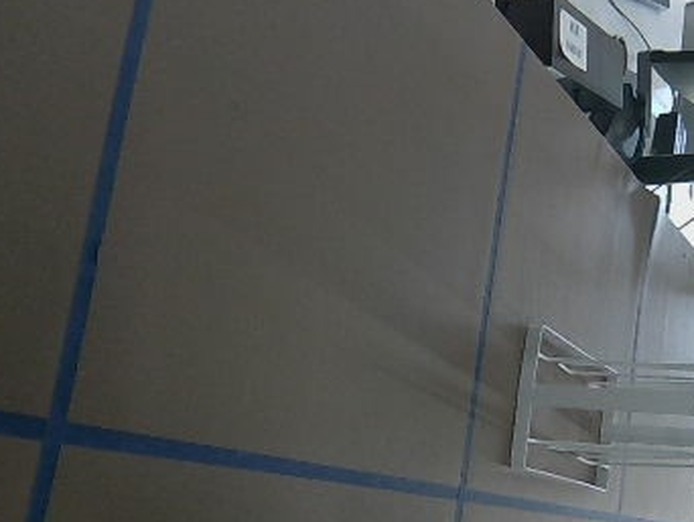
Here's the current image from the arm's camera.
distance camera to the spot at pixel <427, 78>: 701 millimetres
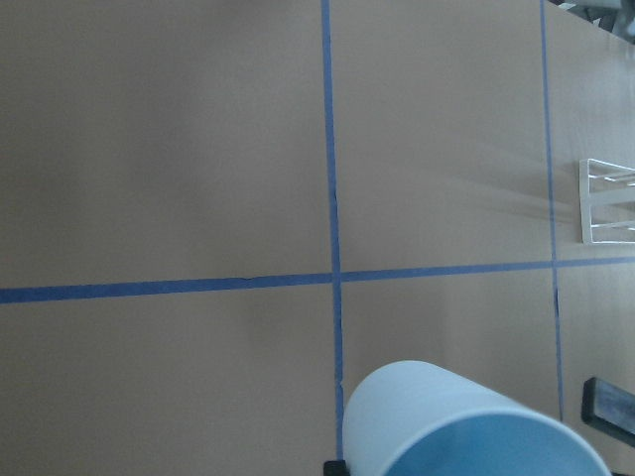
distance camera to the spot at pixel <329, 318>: 469 millimetres
